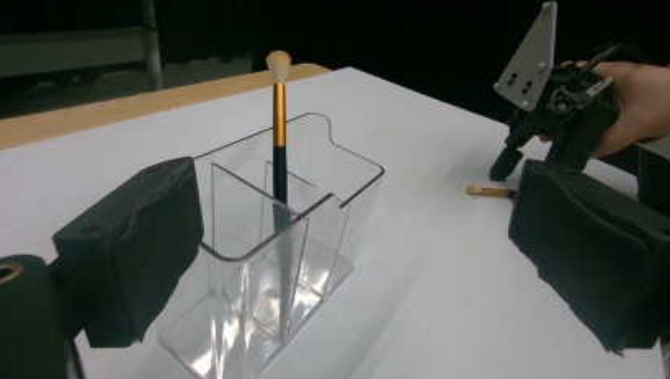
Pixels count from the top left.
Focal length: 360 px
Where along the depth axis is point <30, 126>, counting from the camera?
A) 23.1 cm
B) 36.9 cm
B) 36.9 cm
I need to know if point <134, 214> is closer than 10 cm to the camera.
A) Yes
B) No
A) Yes
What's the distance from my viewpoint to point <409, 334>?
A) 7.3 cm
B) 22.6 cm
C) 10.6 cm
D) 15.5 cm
B) 22.6 cm
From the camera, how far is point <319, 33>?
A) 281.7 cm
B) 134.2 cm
B) 134.2 cm
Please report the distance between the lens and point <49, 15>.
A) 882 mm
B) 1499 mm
B) 1499 mm
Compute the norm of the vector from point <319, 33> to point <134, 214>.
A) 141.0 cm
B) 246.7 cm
A) 141.0 cm
